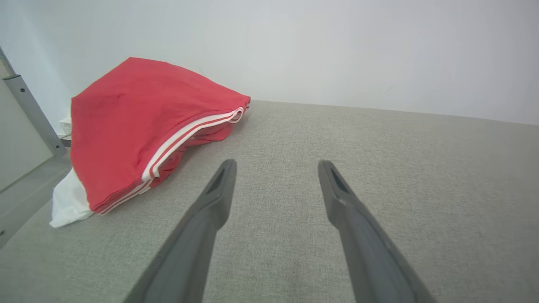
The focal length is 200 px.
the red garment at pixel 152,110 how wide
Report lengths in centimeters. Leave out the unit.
14.2
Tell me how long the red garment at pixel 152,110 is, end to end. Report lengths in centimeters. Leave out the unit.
21.3
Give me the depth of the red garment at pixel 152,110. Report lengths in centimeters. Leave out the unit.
23.5
